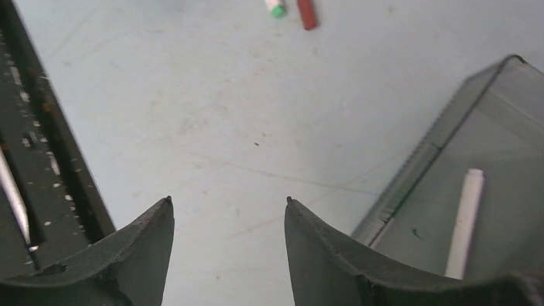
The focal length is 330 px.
For moving the white marker at [472, 186] to the red-brown marker at [305, 4], state the direction in the image: up or down.
Answer:
up
Keeping the white marker at [472, 186] where it is, which way must the red-brown marker at [305, 4] be moved to reach it, right or left?
Answer:
right
Which way does the green-ended marker at [275, 11] have to go in the picture to reach the white marker at [472, 186]? Up or down?
Answer:
down
Going by the photo, to move the green-ended marker at [275, 11] to where the white marker at [472, 186] is, would you go right or left?
Answer:
right
After a forward step of 5 centimeters, would the gripper's fingertips sit short of the white marker at [472, 186]? Return a boolean.
Answer:
true
